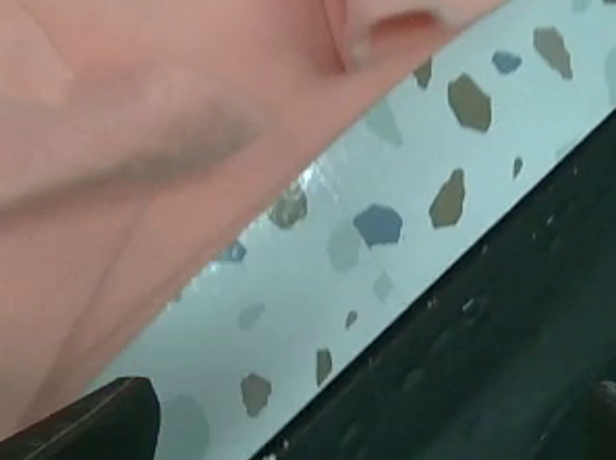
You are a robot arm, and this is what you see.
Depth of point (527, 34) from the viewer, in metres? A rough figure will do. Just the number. 0.25
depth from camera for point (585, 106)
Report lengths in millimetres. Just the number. 266
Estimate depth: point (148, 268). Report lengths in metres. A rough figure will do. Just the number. 0.20
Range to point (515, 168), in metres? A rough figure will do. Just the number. 0.25
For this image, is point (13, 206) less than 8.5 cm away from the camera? no
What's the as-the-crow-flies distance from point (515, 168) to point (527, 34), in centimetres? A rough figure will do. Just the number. 4
